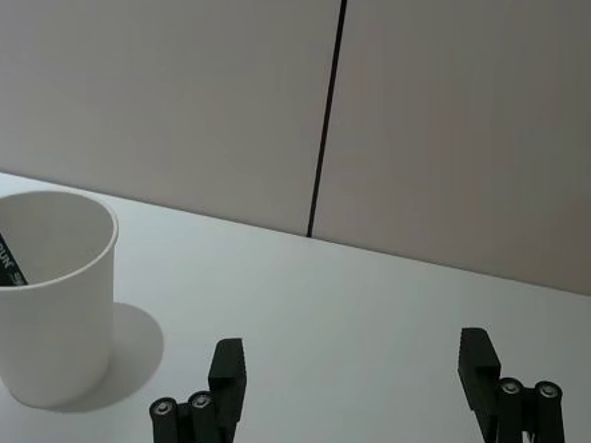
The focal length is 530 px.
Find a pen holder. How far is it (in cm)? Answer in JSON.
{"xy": [44, 331], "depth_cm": 27.9}
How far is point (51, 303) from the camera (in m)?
0.268
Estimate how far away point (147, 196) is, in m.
0.508
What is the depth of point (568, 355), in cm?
43.6
